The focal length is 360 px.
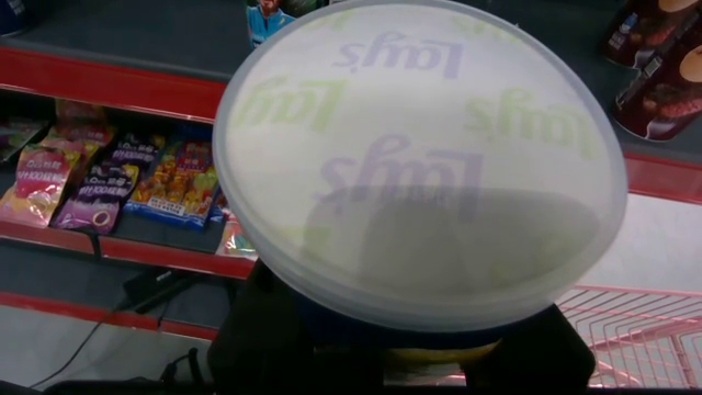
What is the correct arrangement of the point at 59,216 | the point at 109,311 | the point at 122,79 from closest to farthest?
the point at 122,79
the point at 59,216
the point at 109,311

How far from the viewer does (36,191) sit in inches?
27.64

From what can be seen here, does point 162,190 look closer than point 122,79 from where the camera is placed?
No

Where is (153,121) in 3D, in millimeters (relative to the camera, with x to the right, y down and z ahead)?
(-447, -179, 827)

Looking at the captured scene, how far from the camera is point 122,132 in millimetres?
810

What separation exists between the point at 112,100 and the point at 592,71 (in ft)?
1.74

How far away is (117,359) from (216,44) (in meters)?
0.96

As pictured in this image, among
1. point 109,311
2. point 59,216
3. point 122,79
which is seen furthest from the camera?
point 109,311

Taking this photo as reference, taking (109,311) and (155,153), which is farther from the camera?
(109,311)

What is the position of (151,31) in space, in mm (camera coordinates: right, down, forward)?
(-215, -184, 396)

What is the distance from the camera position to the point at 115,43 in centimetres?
37.6

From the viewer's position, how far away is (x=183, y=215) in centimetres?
69.2

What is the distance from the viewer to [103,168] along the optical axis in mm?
755

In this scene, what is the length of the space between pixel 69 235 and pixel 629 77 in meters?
0.92

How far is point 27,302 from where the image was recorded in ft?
3.27

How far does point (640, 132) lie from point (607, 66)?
122mm

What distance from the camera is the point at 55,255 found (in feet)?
3.43

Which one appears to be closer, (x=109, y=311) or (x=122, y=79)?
(x=122, y=79)

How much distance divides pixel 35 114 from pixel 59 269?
455 mm

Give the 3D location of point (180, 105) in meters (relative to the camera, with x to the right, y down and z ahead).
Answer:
(-0.168, -0.093, 0.361)

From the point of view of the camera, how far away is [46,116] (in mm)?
812

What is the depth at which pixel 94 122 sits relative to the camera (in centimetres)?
80.9

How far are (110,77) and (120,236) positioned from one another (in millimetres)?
433
